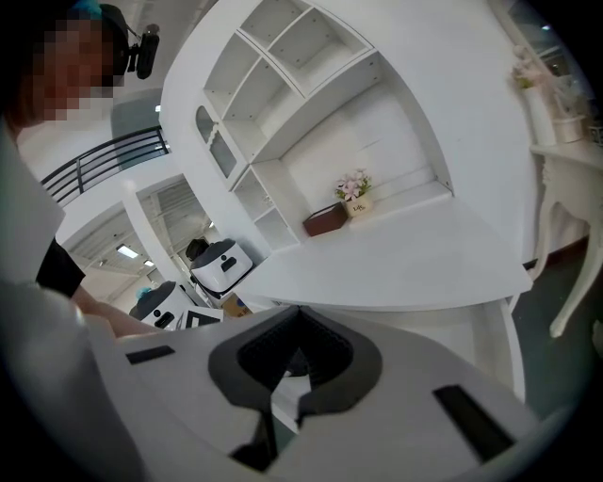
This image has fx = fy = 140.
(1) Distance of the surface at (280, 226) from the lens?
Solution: The depth is 105.4 centimetres.
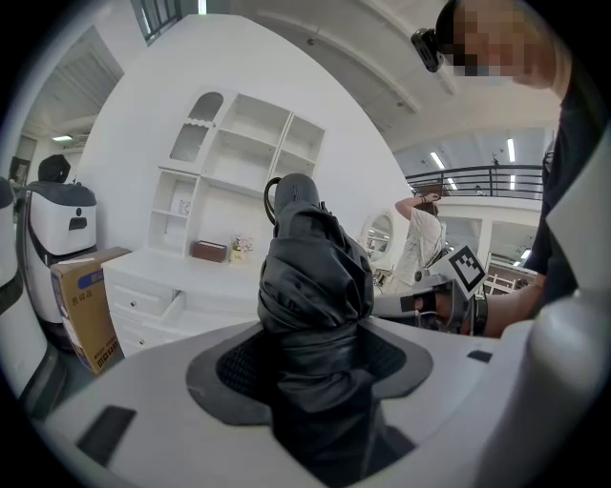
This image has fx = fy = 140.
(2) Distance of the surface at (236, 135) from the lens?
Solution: The depth is 73.6 centimetres.
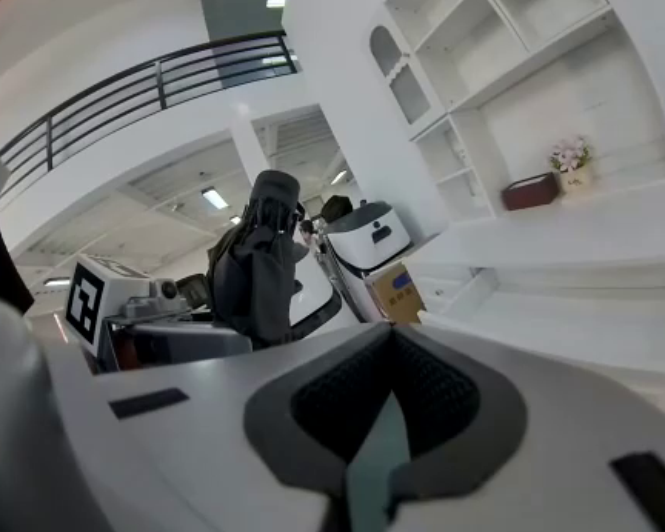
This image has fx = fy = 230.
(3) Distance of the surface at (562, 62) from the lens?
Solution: The depth is 34.1 centimetres.
